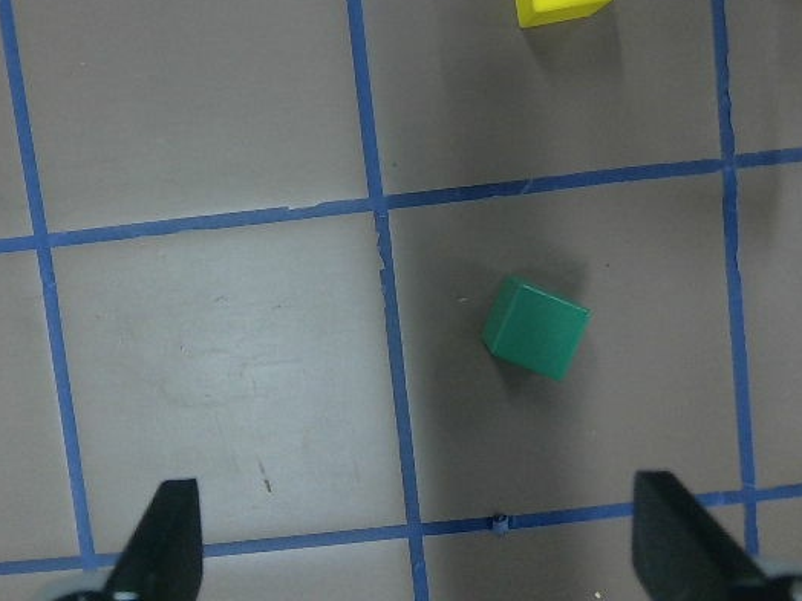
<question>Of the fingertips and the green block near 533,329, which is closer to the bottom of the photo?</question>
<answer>The fingertips</answer>
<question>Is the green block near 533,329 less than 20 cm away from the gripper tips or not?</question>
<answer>Nope</answer>
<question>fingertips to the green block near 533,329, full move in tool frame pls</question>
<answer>Right: 9.9 cm, down: 3.5 cm, forward: 29.4 cm</answer>
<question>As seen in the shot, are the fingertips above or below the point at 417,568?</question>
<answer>Above</answer>
